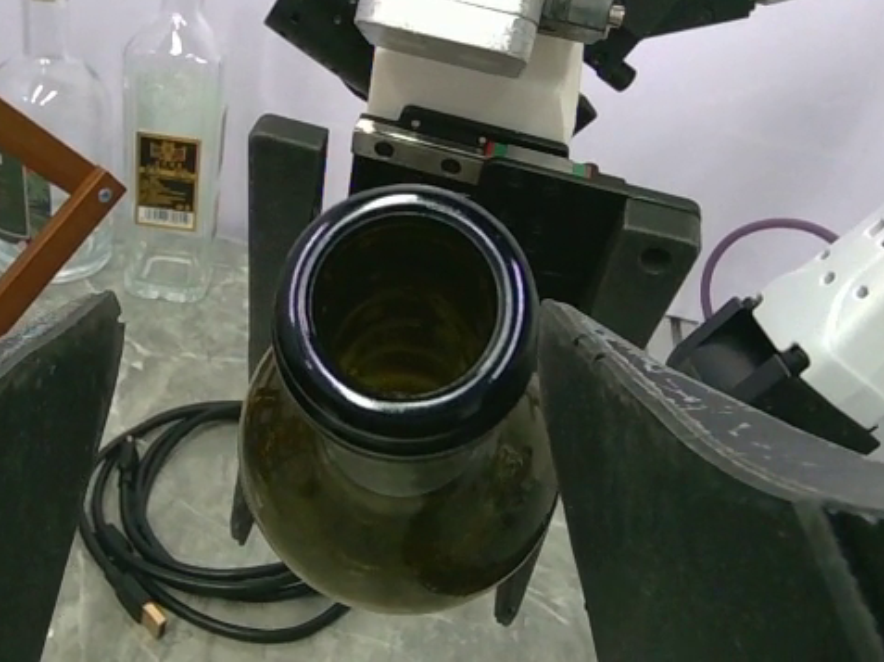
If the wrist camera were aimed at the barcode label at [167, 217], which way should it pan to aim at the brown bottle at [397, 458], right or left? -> right
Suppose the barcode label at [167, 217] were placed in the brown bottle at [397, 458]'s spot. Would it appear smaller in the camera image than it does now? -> no
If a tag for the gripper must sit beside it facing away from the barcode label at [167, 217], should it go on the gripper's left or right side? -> right
